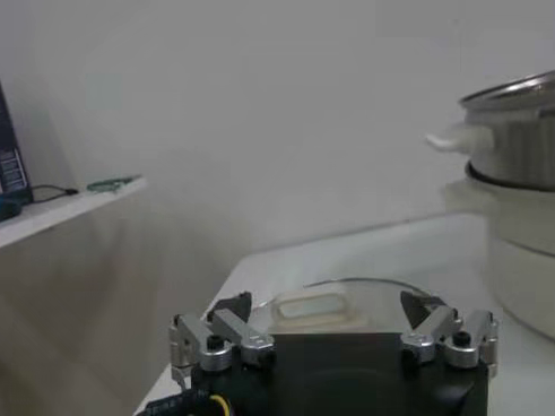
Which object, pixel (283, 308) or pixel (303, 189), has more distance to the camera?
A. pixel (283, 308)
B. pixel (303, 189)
B
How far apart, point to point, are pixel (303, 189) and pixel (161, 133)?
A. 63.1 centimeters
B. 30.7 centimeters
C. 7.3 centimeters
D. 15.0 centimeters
B
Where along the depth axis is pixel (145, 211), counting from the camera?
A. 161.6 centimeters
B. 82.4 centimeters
B
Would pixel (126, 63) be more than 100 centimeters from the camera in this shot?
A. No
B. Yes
A
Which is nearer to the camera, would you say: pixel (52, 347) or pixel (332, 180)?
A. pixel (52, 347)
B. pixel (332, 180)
B
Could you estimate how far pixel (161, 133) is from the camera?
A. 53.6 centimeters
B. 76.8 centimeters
B
